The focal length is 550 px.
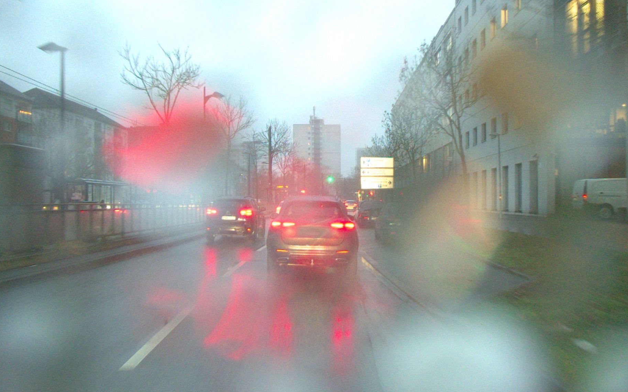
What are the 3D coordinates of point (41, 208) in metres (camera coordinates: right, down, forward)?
(-5.83, 0.26, 11.92)

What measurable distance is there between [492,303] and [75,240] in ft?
31.5

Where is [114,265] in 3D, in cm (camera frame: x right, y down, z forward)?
(-459, 154, 1279)

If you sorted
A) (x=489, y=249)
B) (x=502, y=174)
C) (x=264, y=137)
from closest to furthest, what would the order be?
(x=489, y=249) → (x=502, y=174) → (x=264, y=137)

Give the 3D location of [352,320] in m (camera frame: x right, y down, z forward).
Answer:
(0.71, 2.19, 10.27)

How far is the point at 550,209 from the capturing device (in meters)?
30.1

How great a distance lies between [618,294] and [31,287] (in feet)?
30.0

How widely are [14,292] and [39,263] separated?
2182 mm

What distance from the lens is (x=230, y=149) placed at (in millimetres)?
34899

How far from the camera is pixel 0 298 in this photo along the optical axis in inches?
336

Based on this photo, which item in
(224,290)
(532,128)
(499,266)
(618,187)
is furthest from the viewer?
(532,128)

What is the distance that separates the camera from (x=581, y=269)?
32.7 feet

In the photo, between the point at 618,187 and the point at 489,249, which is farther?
the point at 618,187

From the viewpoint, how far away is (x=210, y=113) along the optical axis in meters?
33.3

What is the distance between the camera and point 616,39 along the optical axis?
886 cm

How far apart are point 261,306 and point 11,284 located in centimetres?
426

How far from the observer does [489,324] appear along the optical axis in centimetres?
619

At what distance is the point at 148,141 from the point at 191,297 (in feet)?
142

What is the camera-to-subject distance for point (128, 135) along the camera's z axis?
49.1 meters

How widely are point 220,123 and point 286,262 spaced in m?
24.4

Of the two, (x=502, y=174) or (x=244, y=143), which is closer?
(x=502, y=174)

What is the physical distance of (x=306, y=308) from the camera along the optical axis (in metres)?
10.2

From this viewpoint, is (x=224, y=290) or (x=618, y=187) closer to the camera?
(x=224, y=290)
